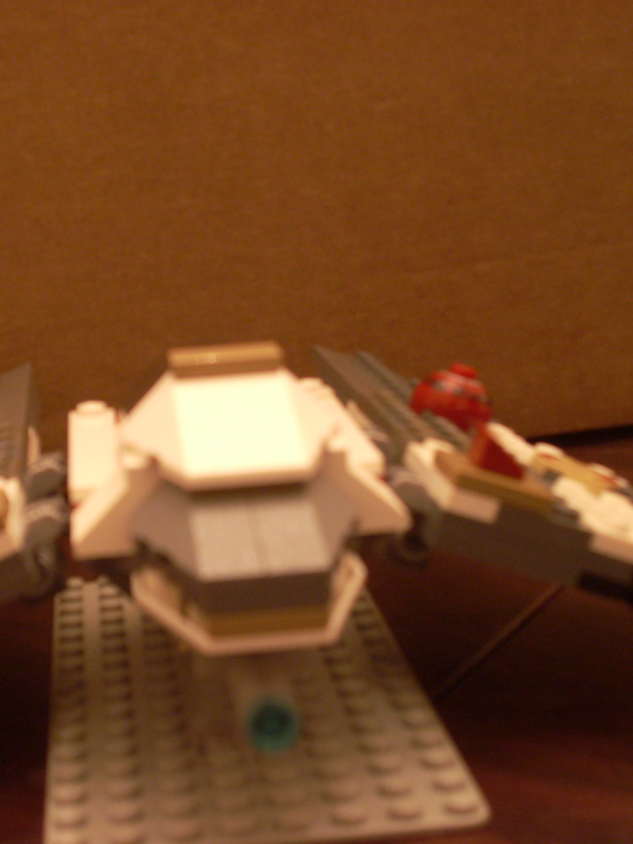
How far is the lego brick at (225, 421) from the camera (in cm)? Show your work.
Edge pixels: (120, 431), (328, 421)
Actual size ≈ 2.8 cm
Size in pixels = √((328 − 120)² + (431 − 421)²) = 208 px
Focal length ≈ 1760 px
Distance = focal length × actual size / size in pixels = 1760 × 2.8 / 208 = 23.7 cm
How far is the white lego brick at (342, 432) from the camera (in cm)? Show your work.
Edge pixels: (301, 378), (377, 475)
Actual size ≈ 2.0 cm
Size in pixels = √((377 − 301)² + (475 − 378)²) = 123 px
Distance = focal length × actual size / size in pixels = 1760 × 2.0 / 123 = 28.6 cm
